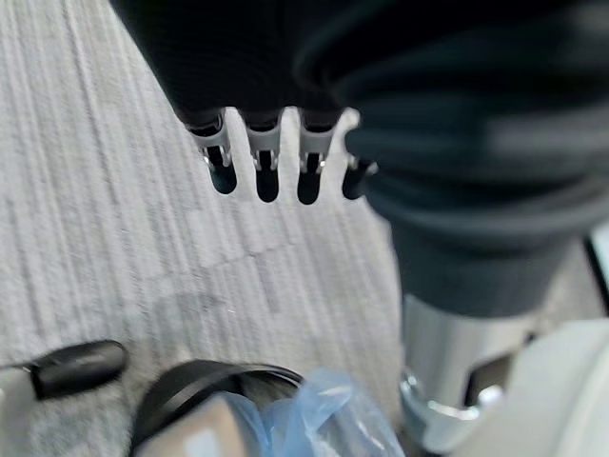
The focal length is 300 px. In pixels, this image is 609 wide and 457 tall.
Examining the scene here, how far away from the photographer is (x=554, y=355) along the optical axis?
1.766 ft

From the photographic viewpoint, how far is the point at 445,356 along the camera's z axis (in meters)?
0.08

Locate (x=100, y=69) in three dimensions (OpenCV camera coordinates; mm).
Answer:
(-348, -292, 495)

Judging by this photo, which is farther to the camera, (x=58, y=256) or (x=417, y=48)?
(x=58, y=256)

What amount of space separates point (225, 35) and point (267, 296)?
0.50m

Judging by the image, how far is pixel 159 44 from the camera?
6.8cm

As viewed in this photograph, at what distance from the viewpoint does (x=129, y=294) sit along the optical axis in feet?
1.51

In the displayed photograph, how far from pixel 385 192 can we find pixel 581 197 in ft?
0.12

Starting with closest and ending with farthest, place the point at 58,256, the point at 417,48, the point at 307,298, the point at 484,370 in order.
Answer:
the point at 417,48 < the point at 484,370 < the point at 58,256 < the point at 307,298

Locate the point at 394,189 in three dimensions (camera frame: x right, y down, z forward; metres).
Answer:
(0.018, -0.012, 0.065)

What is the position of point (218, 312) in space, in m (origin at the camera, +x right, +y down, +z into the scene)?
(-0.155, 0.113, 0.504)

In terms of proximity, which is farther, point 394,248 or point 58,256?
point 58,256

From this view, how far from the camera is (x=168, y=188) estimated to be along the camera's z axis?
0.51 metres

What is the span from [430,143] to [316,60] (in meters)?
0.03

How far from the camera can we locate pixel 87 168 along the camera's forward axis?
46.4 cm

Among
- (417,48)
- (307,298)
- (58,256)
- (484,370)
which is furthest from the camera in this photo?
(307,298)

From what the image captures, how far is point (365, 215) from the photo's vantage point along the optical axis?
2.203ft

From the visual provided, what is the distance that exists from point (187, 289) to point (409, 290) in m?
0.48

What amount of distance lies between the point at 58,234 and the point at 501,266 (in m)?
0.55

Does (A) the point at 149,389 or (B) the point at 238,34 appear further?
(A) the point at 149,389

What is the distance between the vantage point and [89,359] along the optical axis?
419mm

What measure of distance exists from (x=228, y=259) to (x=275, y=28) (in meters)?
0.49

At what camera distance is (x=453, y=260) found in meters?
0.06
